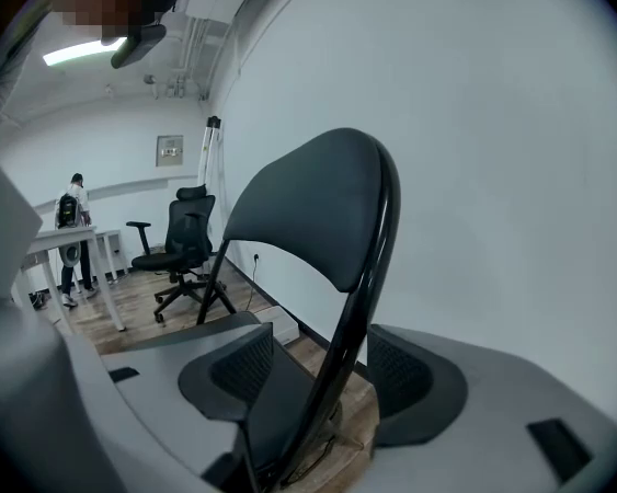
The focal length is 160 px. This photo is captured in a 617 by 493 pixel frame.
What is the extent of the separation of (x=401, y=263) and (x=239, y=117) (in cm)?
162.4

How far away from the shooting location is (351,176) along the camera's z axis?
0.13 metres

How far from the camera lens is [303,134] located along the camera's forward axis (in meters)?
0.62

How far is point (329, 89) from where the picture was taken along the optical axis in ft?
1.50

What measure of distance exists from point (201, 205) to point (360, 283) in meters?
1.85

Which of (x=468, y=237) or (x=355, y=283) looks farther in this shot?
(x=468, y=237)

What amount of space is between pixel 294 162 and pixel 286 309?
104.4 centimetres

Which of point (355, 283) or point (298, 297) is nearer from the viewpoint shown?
point (355, 283)

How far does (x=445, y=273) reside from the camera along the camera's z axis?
0.36 m

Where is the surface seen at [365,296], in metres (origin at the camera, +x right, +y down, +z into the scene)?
(0.039, 0.035, 0.108)

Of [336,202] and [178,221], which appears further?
[178,221]

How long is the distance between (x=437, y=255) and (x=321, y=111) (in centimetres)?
62.5

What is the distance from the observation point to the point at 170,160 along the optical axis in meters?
2.12

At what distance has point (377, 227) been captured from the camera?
4.29 inches

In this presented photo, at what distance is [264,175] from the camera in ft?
0.87

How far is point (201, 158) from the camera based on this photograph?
5.205 ft

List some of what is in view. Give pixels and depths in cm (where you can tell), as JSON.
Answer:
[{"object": "black office chair", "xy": [180, 250]}, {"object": "backrest", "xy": [311, 207]}, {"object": "black frame tube", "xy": [361, 300], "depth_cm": 10.9}]

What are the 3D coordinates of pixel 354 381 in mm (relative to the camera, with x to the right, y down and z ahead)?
(193, 587, 589)
